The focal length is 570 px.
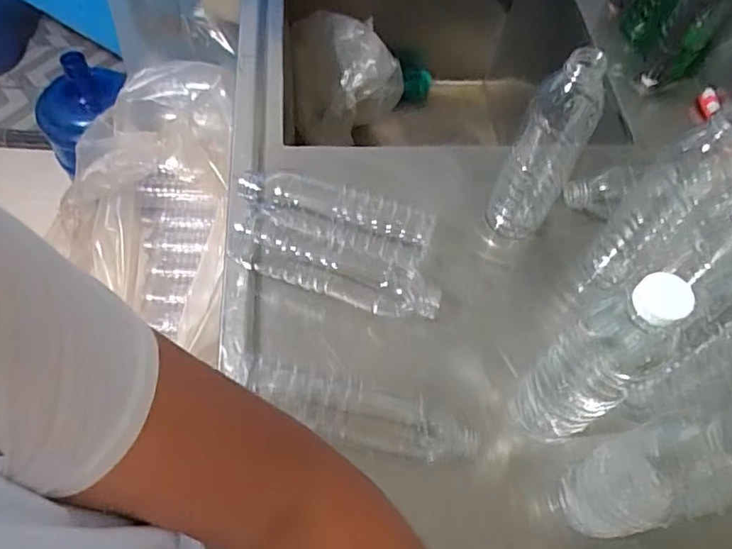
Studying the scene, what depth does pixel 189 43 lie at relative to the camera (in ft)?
4.966

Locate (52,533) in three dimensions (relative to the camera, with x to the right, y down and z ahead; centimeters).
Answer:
(-10.9, 9.0, 19.2)

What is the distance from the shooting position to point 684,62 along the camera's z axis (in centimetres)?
76.1

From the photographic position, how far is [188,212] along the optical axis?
1194mm

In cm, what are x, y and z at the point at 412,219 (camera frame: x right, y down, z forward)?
(4.6, -5.5, 56.9)

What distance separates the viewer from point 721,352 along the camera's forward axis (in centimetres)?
46.4

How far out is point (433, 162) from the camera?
0.653m

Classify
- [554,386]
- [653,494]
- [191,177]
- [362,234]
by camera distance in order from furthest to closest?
[191,177], [362,234], [554,386], [653,494]

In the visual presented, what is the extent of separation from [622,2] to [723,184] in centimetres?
45.7

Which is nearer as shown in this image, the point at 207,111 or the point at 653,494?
the point at 653,494

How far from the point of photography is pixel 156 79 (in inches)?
44.23

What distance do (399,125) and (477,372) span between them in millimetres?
774

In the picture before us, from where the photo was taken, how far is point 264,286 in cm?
58.6

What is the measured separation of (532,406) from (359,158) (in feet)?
1.046

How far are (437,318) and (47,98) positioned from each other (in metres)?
1.332

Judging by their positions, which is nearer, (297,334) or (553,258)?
(297,334)

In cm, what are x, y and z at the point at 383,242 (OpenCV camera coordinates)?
(1.7, -3.1, 56.7)

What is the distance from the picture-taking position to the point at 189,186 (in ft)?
3.816

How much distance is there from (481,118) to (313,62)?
389 mm

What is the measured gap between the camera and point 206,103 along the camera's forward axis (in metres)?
1.114

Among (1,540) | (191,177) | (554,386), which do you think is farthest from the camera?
(191,177)

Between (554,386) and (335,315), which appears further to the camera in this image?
(335,315)

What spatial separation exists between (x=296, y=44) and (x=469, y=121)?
40.0cm
